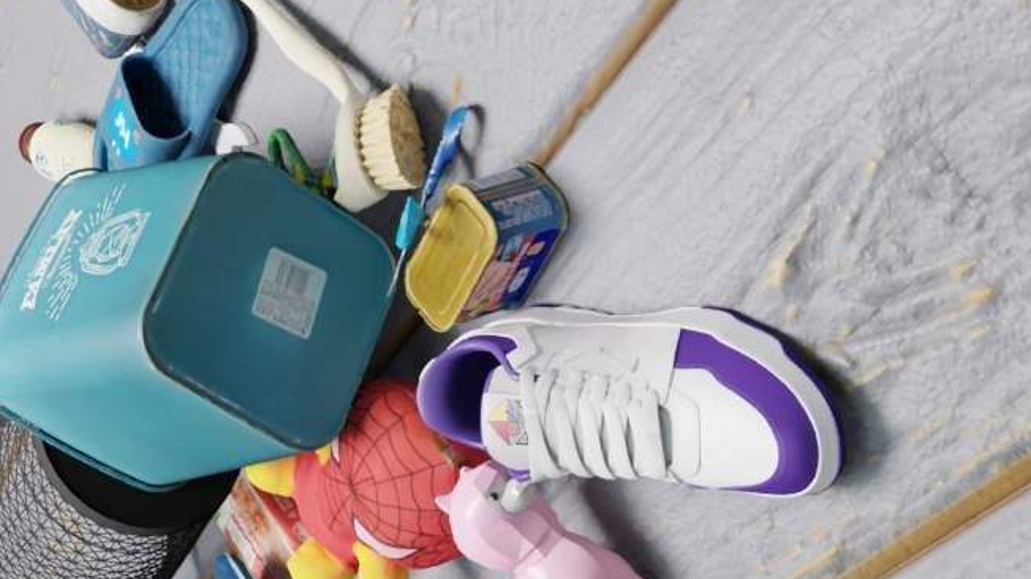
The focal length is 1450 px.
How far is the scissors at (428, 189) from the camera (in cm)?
88.0
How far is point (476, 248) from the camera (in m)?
0.831
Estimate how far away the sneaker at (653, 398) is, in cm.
76.9
